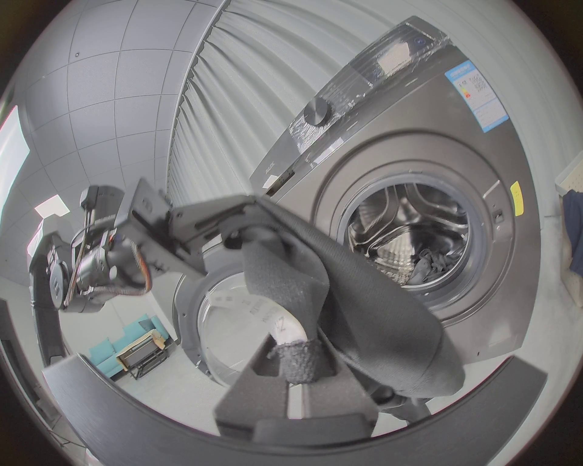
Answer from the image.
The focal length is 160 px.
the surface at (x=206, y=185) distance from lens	65.3 inches
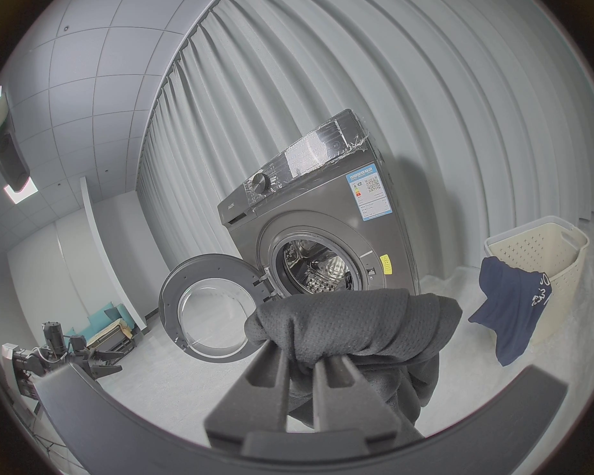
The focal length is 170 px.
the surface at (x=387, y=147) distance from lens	28.3 inches
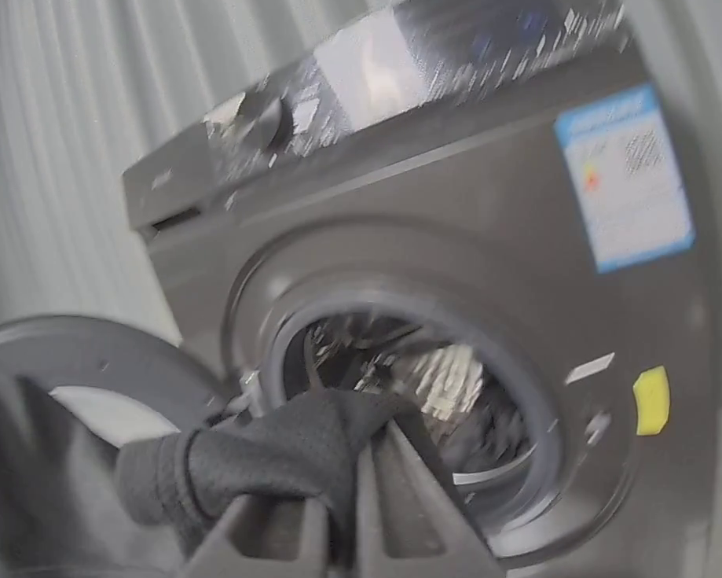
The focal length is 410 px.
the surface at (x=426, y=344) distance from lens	29.1 inches
